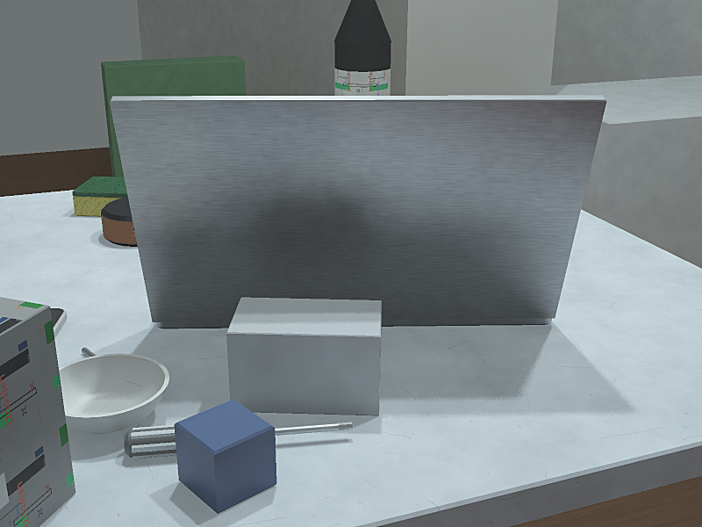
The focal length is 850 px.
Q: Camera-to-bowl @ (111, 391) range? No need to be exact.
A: About 63 centimeters
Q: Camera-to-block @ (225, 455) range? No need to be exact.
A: About 50 centimeters
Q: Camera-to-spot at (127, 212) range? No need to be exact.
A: About 93 centimeters
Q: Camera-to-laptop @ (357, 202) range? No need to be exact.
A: About 66 centimeters
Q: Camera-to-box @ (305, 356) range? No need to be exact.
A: About 60 centimeters
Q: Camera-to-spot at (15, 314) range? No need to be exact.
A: About 47 centimeters
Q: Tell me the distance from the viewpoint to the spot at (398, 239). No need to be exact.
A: About 69 centimeters
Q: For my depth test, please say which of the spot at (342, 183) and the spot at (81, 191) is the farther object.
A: The spot at (81, 191)
